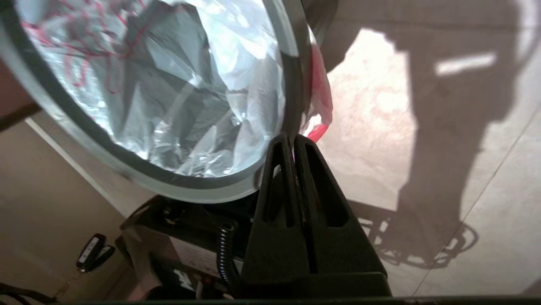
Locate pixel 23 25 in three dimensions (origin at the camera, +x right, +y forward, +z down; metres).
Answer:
(-0.196, 0.216, -0.102)

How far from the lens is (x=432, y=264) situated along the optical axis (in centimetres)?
59.0

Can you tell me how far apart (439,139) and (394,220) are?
0.676 ft

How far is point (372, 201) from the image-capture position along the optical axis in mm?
549

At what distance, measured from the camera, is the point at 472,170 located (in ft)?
1.42

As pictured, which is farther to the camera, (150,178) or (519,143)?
(519,143)

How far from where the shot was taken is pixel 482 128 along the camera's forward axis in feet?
1.28

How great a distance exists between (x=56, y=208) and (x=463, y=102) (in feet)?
4.63

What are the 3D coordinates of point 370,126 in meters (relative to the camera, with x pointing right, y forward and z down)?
(0.167, 0.459, -0.048)

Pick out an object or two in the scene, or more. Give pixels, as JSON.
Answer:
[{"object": "band", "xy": [84, 54]}]

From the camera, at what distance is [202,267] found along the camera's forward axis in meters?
0.45

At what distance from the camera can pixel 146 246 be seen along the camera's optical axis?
49.9 centimetres

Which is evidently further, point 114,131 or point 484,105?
point 484,105

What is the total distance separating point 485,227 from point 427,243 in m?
0.11

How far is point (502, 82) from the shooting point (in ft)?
1.15

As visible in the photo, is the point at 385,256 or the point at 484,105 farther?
the point at 385,256

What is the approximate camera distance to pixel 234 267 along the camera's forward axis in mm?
390

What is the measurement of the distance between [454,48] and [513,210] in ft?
0.99
